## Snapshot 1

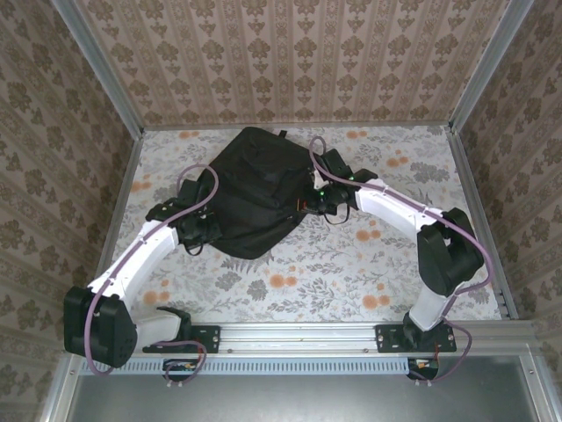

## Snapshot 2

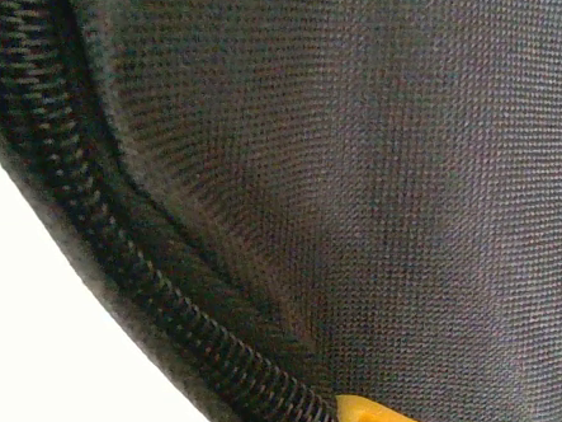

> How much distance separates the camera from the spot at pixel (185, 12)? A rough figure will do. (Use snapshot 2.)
84 mm
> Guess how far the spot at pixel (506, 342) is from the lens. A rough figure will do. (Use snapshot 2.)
115 mm
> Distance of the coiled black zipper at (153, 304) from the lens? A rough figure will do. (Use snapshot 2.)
66 mm
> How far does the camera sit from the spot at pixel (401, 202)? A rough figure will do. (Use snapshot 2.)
109 mm
